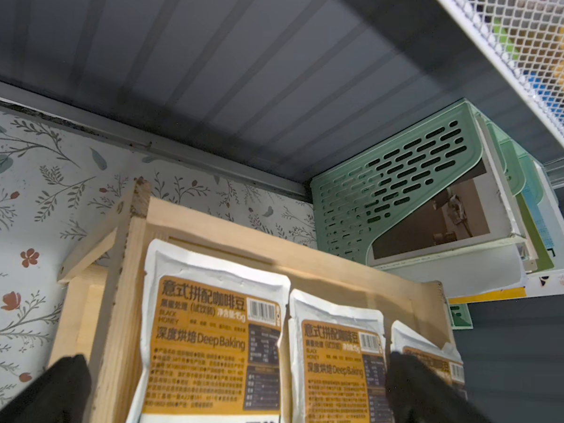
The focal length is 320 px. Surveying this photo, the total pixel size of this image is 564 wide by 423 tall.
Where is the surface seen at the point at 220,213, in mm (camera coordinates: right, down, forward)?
(-93, 2, 460)

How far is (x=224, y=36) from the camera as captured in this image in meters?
0.311

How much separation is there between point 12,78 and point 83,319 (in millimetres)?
278

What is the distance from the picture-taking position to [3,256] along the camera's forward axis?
26.7 cm

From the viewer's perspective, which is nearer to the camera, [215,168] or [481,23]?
[481,23]

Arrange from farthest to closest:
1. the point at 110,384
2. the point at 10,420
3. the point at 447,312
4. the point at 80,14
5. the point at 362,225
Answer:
1. the point at 362,225
2. the point at 447,312
3. the point at 80,14
4. the point at 110,384
5. the point at 10,420

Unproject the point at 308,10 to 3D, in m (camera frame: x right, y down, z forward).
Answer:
(0.024, -0.179, 0.297)

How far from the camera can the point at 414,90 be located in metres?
0.423

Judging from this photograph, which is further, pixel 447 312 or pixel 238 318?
pixel 447 312

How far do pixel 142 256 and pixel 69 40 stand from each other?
0.278 meters

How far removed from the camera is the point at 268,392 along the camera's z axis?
17.3 centimetres

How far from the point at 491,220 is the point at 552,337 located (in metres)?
0.368

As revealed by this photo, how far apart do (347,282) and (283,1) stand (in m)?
0.240

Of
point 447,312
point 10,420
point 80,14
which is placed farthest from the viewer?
point 447,312

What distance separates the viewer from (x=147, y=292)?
14.3 centimetres

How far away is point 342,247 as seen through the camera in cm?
55.2

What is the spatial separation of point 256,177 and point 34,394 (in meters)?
0.486

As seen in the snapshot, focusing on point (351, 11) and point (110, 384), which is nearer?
point (110, 384)

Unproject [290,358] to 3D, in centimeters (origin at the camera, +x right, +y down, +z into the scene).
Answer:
(0.3, 7.9, 19.3)

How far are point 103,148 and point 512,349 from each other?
771 mm

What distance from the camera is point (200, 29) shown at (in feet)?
0.983

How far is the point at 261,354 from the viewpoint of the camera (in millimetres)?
174

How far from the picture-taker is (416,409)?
0.089 meters
